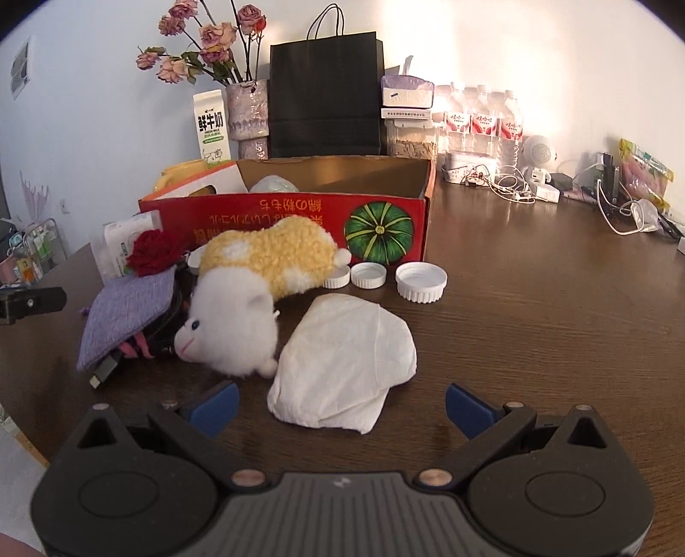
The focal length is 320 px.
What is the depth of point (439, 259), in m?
0.304
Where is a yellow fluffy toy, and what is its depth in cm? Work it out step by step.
Position in the image: (293, 254)
Edges: (266, 228), (283, 297)
Size in pixels = √((283 - 266)² + (297 - 228)²) = 71 px
Physical size ≈ 5.0 cm
Distance = focal length · physical size / size in pixels = 320 · 5.0 / 71 = 22.5 cm
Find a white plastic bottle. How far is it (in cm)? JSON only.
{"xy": [483, 117], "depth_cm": 55.6}
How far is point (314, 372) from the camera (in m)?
0.171
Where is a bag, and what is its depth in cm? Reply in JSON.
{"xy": [324, 84], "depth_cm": 55.1}
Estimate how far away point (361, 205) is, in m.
0.246
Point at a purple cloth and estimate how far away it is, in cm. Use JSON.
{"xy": [129, 302], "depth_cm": 20.8}
